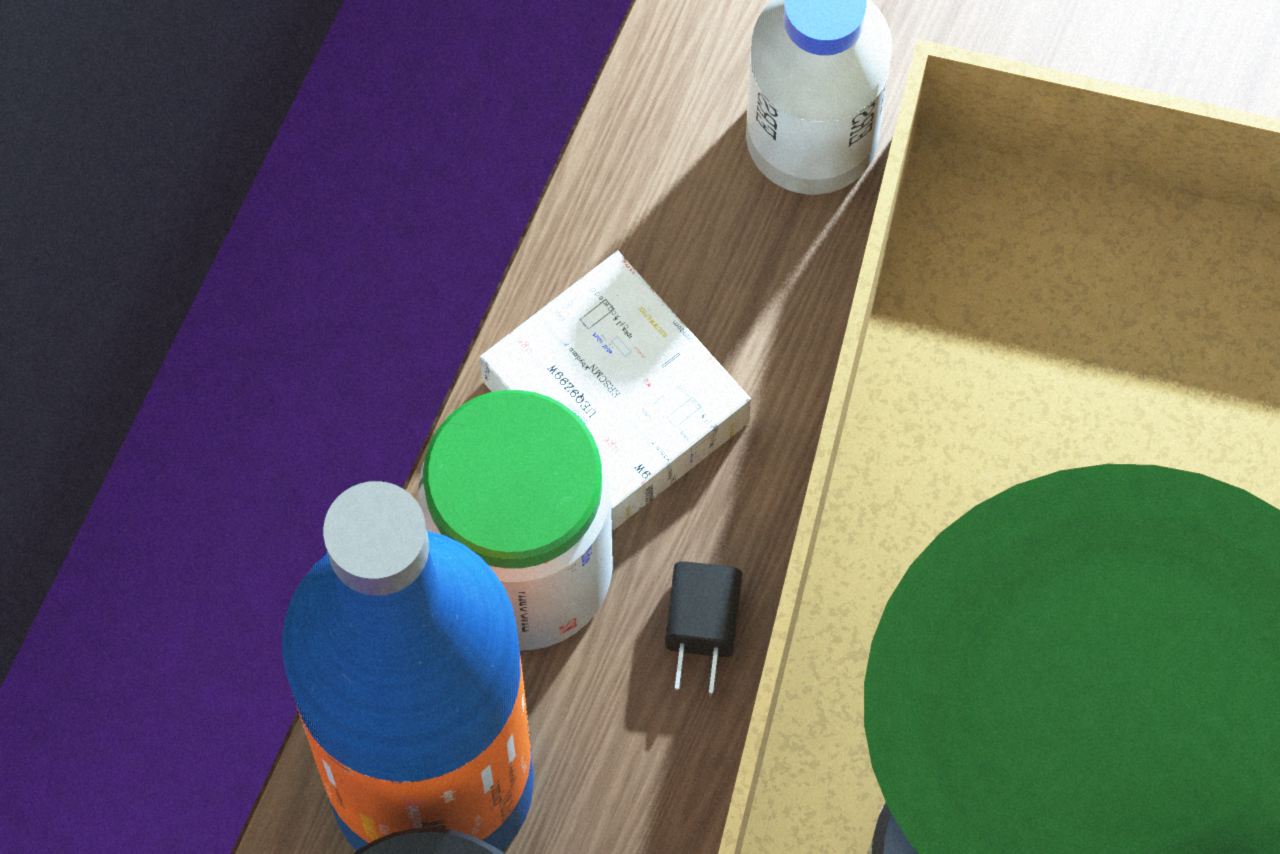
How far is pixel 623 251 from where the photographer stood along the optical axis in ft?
4.66

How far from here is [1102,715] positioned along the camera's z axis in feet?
4.18

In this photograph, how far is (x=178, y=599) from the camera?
85.43 inches

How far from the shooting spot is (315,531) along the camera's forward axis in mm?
2184

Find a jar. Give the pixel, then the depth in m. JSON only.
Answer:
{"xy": [525, 506], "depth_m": 1.268}

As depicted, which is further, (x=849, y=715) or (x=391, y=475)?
(x=391, y=475)

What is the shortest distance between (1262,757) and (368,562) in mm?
371

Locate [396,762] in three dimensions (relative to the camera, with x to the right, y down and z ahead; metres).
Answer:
(-0.078, 0.108, 1.172)

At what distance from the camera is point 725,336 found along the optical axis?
1.41m

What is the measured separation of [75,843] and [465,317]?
396 millimetres

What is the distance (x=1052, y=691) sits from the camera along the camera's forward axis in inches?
50.21

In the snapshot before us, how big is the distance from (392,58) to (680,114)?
0.87 metres

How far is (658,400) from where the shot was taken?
137.0cm

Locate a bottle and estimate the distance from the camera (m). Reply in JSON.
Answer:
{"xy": [816, 92], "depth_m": 1.349}

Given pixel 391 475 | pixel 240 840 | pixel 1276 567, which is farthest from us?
pixel 391 475

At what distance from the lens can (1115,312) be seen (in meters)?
1.41

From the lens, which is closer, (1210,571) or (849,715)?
(1210,571)

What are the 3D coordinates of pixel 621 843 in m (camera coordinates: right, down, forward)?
(-0.007, 0.154, 1.342)

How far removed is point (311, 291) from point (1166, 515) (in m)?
1.07
